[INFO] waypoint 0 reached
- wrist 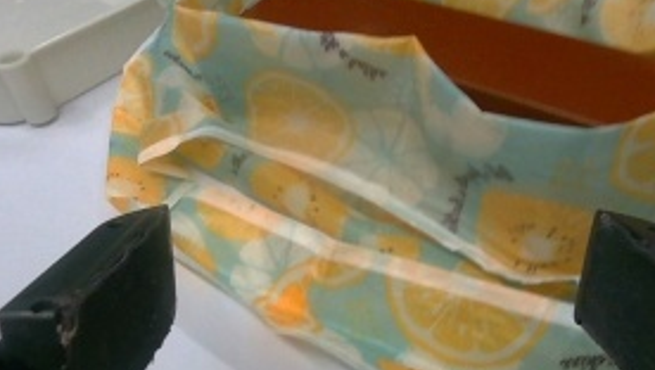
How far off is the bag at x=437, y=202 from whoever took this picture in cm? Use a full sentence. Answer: The distance between the lens and the bag at x=437, y=202 is 18.9 centimetres.
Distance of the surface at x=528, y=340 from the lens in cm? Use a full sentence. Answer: In camera coordinates, the surface at x=528, y=340 has a depth of 15.8 centimetres.
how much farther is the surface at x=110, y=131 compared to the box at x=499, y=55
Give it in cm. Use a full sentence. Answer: How much farther the surface at x=110, y=131 is than the box at x=499, y=55 from the camera: 4.7 centimetres.
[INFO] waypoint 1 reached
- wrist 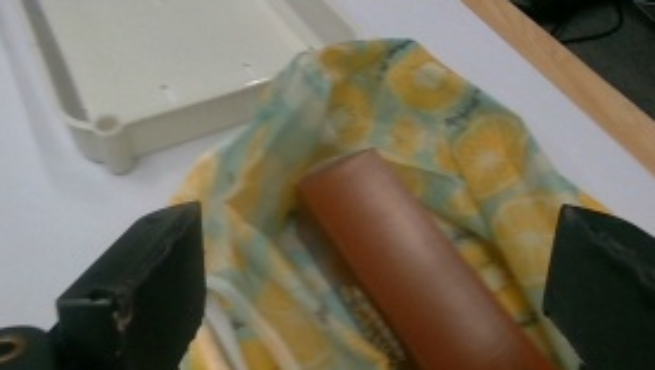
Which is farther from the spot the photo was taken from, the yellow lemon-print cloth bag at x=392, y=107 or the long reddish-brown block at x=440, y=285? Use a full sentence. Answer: Of the yellow lemon-print cloth bag at x=392, y=107 and the long reddish-brown block at x=440, y=285, the one with the larger depth is the yellow lemon-print cloth bag.
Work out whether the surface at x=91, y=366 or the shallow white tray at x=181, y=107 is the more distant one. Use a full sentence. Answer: Seen from the camera, of the surface at x=91, y=366 and the shallow white tray at x=181, y=107 the further one is the shallow white tray at x=181, y=107.
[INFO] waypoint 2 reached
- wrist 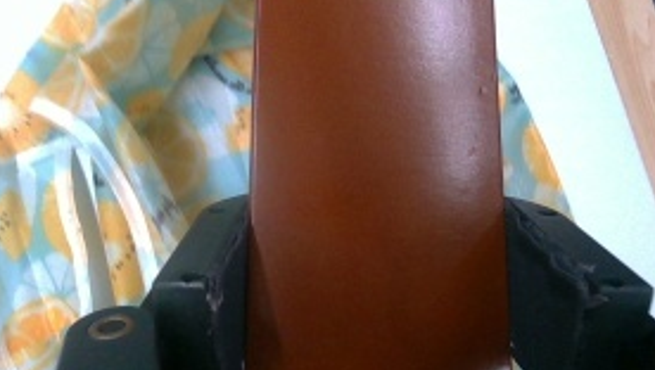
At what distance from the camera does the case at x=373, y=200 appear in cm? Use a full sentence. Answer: The case at x=373, y=200 has a depth from the camera of 8.7 centimetres.
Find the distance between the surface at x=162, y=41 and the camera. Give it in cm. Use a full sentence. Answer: Measured from the camera, the surface at x=162, y=41 is 21.1 centimetres away.
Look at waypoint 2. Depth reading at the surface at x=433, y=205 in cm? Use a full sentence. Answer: Looking through the camera, the surface at x=433, y=205 is about 8.7 centimetres away.
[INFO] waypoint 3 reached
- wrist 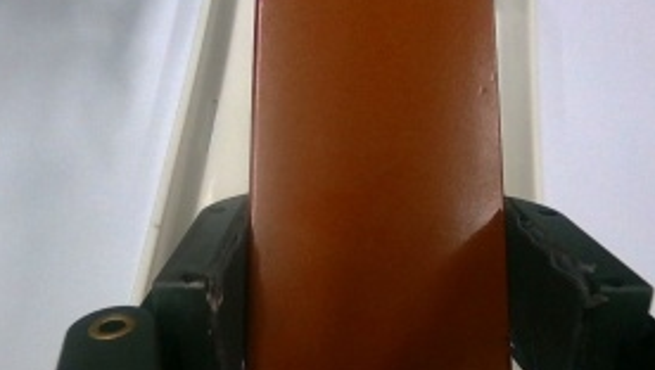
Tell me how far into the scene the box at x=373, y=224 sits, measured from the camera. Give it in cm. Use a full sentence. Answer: The box at x=373, y=224 is at a depth of 8.5 centimetres.
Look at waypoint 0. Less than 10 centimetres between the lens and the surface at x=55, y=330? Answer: Yes
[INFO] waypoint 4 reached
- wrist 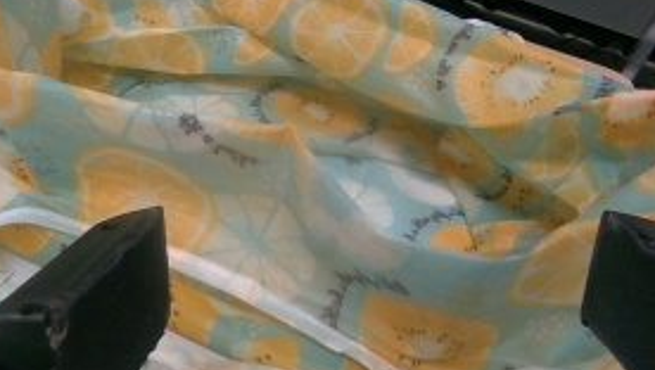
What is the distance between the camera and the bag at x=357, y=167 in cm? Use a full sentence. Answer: The distance between the lens and the bag at x=357, y=167 is 26.0 centimetres.
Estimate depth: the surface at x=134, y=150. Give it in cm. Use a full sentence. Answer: Judging by eye, the surface at x=134, y=150 is 15.5 centimetres from the camera.
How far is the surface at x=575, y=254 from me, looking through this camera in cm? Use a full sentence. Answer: Measured from the camera, the surface at x=575, y=254 is 12.9 centimetres away.
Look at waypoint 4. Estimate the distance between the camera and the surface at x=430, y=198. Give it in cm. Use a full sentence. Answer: The surface at x=430, y=198 has a depth from the camera of 25.4 centimetres.
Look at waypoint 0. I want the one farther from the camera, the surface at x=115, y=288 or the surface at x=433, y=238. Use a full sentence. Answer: Between the surface at x=115, y=288 and the surface at x=433, y=238, the more distant from the lens is the surface at x=433, y=238.
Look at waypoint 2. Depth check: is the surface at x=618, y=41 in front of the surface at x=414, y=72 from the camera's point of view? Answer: No
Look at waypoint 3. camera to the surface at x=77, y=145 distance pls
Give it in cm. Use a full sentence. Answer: The surface at x=77, y=145 sits 27.8 centimetres from the camera.
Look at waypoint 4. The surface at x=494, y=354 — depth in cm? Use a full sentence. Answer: The surface at x=494, y=354 sits 15.0 centimetres from the camera.
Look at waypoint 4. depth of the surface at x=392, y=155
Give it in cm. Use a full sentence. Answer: The surface at x=392, y=155 is at a depth of 26.6 centimetres.
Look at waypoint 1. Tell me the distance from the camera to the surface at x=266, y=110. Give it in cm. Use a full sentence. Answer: The distance from the camera to the surface at x=266, y=110 is 29.7 centimetres.
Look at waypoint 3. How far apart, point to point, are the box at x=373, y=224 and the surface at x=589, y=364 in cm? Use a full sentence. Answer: In the real scene, the box at x=373, y=224 and the surface at x=589, y=364 are separated by 3.7 centimetres, point to point.
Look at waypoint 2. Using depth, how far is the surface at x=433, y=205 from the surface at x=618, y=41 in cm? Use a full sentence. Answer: From the surface at x=433, y=205 to the surface at x=618, y=41 it is 36.6 centimetres.
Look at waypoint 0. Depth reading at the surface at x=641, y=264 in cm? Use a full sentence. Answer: The surface at x=641, y=264 appears at a camera distance of 7.8 centimetres.
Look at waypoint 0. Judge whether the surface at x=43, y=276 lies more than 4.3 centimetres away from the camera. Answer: Yes
